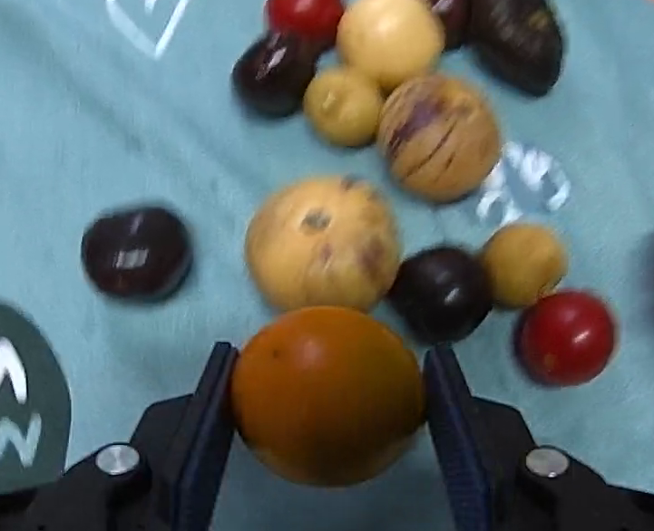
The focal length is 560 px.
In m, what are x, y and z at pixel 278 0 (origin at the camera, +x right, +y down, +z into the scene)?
(-0.018, -0.098, 0.190)

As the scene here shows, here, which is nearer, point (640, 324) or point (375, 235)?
point (375, 235)

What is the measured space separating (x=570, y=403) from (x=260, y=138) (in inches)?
5.54

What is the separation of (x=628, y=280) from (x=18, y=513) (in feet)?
0.635

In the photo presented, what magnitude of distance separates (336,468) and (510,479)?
3.6 cm

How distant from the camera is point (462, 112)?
16.5cm

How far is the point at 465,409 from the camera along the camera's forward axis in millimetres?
96

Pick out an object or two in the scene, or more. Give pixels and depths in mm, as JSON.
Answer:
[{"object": "dark orange fruit", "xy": [328, 396], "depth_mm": 100}]

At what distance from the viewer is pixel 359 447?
0.101m

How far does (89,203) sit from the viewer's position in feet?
0.610

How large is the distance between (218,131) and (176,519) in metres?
0.150

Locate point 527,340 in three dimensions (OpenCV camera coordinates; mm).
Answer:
(60, 23, 159)

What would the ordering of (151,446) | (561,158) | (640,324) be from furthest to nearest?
(561,158), (640,324), (151,446)

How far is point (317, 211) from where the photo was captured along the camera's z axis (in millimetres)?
156

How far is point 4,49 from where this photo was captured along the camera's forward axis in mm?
206

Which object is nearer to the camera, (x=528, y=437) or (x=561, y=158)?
(x=528, y=437)

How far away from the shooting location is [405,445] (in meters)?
0.109

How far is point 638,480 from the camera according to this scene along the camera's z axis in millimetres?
158
